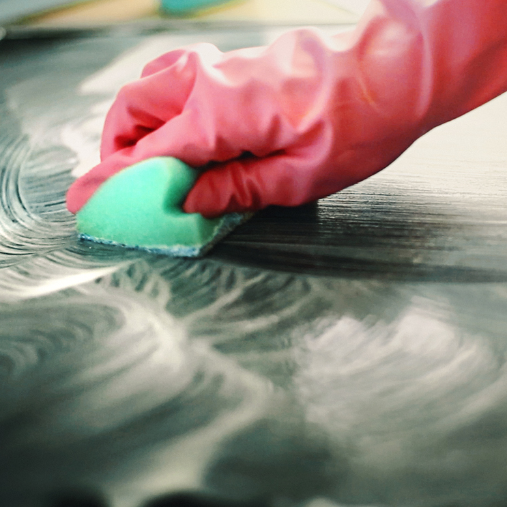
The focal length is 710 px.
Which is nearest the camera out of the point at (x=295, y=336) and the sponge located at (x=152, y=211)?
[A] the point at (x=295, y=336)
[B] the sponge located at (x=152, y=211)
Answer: A
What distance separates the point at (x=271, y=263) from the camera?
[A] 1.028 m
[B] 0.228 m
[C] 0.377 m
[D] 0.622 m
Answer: C
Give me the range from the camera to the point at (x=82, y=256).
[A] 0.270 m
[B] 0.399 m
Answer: B
